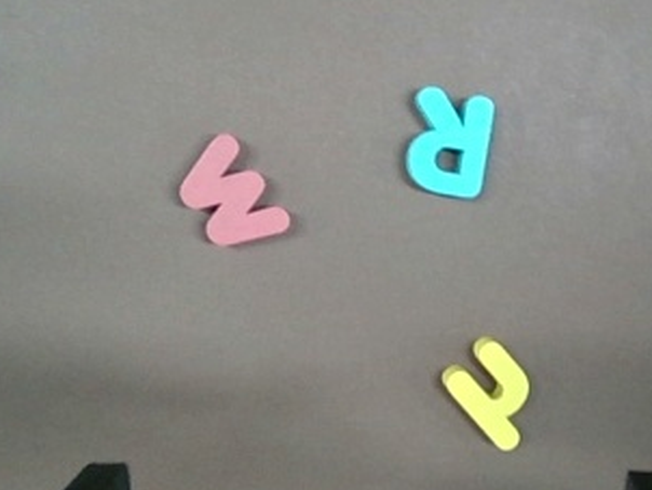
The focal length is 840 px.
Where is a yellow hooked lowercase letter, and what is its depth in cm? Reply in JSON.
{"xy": [501, 409], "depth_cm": 28.0}
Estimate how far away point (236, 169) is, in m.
0.268
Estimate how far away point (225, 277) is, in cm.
26.8
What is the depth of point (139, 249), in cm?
26.3
